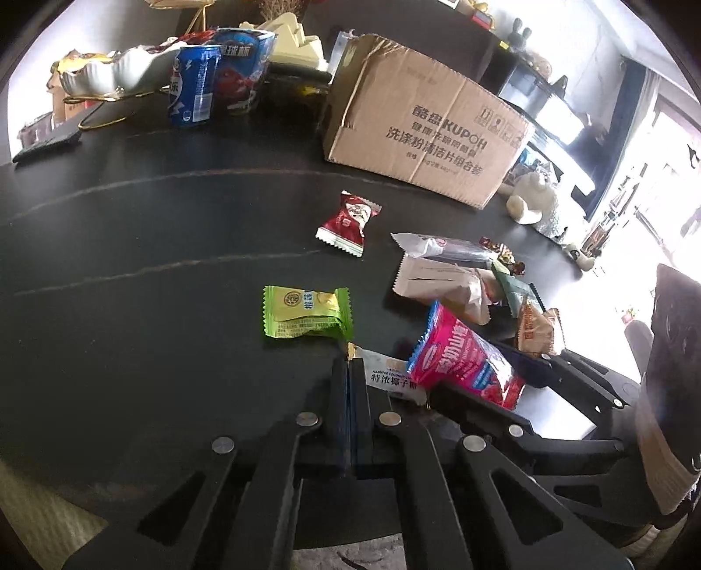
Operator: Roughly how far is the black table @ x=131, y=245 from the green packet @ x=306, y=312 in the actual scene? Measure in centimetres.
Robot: about 12.6 centimetres
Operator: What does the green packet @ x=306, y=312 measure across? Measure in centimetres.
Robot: about 2.4 centimetres
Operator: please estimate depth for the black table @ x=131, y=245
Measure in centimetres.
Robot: about 13.0 centimetres
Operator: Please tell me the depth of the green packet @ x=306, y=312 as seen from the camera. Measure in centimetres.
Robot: about 13.6 centimetres
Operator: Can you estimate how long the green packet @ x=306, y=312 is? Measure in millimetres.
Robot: about 47 millimetres
